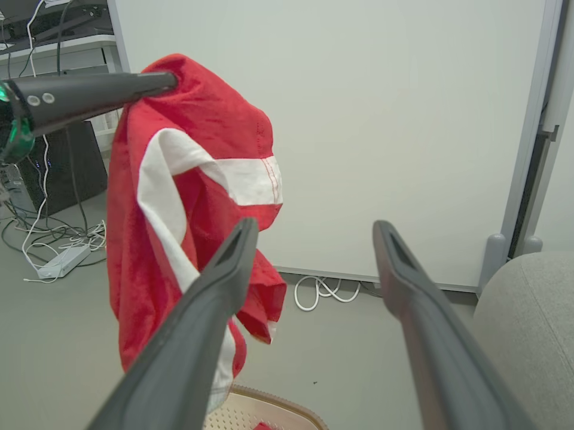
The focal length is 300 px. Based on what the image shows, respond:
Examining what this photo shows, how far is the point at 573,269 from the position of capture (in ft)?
1.130

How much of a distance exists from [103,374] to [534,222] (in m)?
1.065

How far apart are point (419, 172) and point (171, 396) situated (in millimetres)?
696

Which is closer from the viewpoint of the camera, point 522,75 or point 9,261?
point 522,75

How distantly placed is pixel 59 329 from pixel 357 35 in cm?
109.0

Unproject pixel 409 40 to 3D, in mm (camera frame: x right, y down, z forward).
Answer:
(245, -352, 557)

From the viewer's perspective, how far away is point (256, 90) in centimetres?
71.0

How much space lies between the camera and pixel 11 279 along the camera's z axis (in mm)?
1151

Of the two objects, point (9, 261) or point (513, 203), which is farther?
point (9, 261)

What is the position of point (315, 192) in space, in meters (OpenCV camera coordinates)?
(0.074, -0.060, 0.766)

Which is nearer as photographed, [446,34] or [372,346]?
[446,34]

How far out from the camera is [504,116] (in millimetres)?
549

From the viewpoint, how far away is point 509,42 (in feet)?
1.637

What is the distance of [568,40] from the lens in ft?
1.515

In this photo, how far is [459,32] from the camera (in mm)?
522

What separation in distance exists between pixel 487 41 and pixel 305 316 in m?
0.763

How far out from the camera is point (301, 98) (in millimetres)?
679
